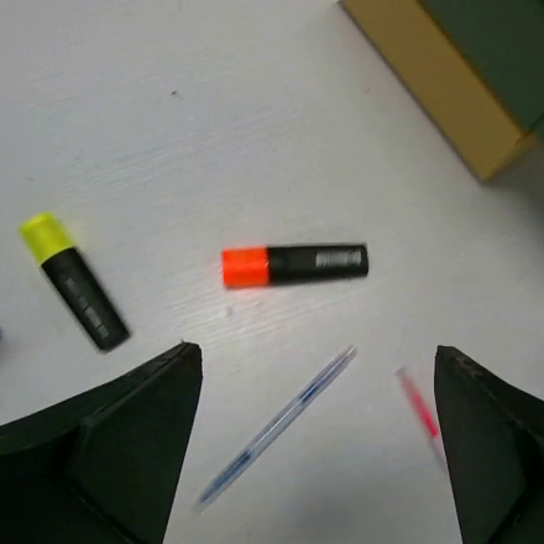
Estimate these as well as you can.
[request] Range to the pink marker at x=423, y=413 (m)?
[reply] Roughly 0.349 m from the viewpoint.
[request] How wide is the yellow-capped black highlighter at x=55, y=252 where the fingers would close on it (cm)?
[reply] The yellow-capped black highlighter at x=55, y=252: about 2.6 cm.
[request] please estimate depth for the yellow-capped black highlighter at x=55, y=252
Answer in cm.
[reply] The camera is 33.2 cm from the yellow-capped black highlighter at x=55, y=252.
